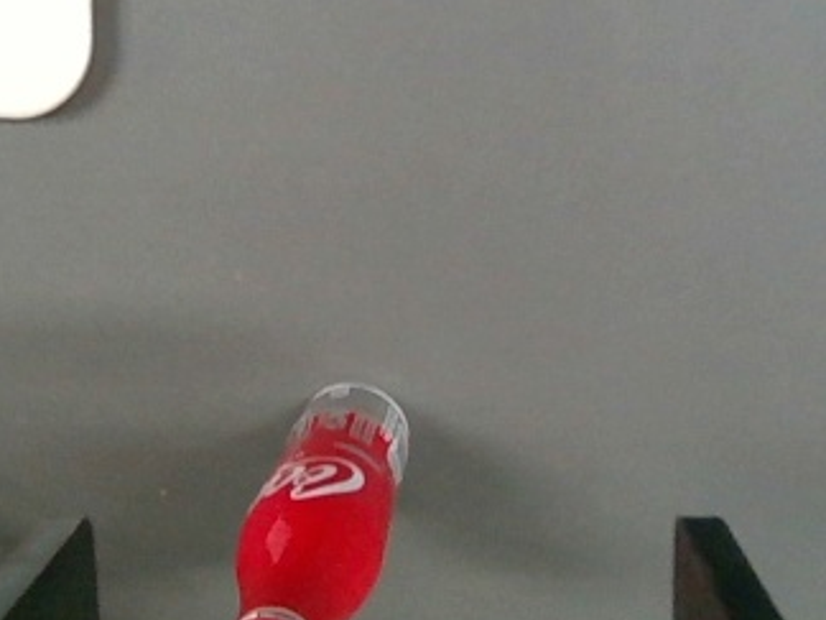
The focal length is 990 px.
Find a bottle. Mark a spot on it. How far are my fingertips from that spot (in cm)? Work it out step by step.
Where the fingertips would meet: at (373, 538), depth ≈ 15.5 cm
Bottle: at (309, 552), depth ≈ 31.8 cm
Ahead = object depth − fingertip depth = 31.8 − 15.5 = 16.3 cm
Right of the fingertips ≈ -3.1 cm
Down from the fingertips ≈ 6.1 cm
Distance = √(ahead² + right² + down²) = √(16.3² + (-3.1)² + 6.1²) = 17.7 cm
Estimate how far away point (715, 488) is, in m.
0.450
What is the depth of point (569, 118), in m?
0.427
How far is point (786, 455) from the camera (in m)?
0.446
